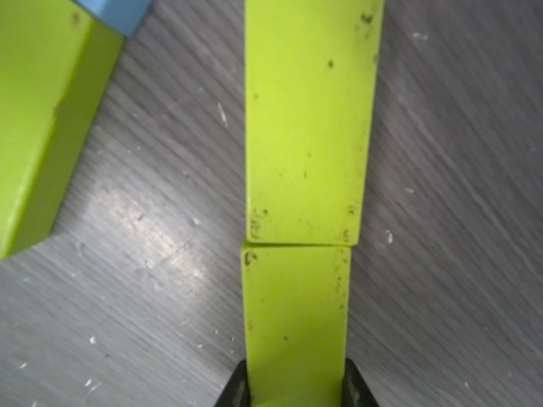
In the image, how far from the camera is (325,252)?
0.068m

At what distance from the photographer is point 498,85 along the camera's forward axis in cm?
7.1

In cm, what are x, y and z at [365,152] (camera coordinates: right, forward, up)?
(2.3, 6.3, 1.1)

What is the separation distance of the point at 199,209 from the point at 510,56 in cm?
9.7

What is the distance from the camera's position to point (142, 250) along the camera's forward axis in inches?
3.46

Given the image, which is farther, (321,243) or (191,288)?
(191,288)

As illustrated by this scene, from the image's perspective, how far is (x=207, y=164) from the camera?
0.081 meters

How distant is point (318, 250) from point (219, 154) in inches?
1.50

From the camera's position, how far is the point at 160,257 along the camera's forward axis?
0.289ft

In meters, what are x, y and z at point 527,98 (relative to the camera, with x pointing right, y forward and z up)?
(0.074, 0.071, 0.028)

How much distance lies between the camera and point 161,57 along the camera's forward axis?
0.076 metres

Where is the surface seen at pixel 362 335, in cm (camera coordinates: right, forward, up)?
(3.2, 9.0, -4.4)

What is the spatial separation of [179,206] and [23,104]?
38 mm

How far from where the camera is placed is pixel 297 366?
7.6cm

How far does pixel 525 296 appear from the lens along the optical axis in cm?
8.3

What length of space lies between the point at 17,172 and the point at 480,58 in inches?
4.73

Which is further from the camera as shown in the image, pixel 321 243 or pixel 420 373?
pixel 420 373

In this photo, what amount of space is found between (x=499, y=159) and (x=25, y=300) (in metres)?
0.154

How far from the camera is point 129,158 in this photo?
0.269 feet

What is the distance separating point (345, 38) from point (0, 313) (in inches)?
5.05

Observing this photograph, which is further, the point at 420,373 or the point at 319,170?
the point at 420,373
